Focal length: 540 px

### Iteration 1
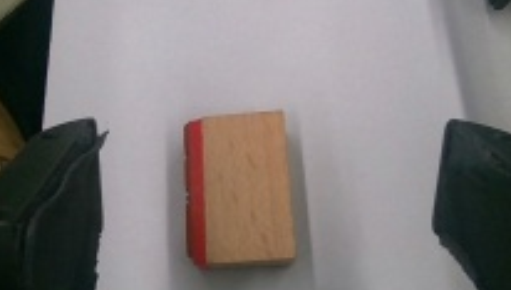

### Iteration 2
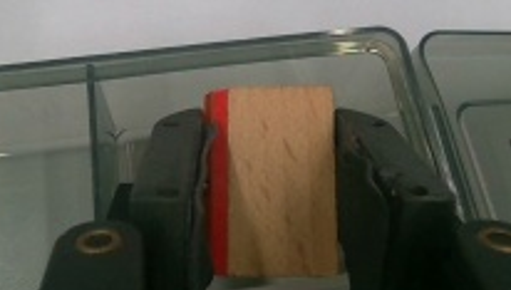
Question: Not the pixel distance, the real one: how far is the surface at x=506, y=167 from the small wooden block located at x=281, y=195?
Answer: 7.4 cm.

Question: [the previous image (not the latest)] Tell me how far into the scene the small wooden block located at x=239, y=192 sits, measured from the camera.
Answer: 12.6 cm.

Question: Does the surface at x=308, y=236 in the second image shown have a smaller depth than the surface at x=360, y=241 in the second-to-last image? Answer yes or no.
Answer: Yes.

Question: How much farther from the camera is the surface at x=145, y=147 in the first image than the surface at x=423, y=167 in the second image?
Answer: 6.8 cm.

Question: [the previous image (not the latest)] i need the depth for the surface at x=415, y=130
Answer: 14.5 cm.

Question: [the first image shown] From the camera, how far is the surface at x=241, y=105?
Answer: 14.8 cm.

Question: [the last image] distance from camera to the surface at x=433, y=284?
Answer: 7.4 cm.

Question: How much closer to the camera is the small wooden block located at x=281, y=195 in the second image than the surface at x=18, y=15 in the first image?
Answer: 15.0 cm.

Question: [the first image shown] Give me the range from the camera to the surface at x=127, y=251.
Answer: 13.8 cm.

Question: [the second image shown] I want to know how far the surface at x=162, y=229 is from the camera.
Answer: 6.9 cm.

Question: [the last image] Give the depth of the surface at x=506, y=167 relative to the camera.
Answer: 13.3 cm.

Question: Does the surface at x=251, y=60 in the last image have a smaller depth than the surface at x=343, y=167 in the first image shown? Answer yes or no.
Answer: Yes.

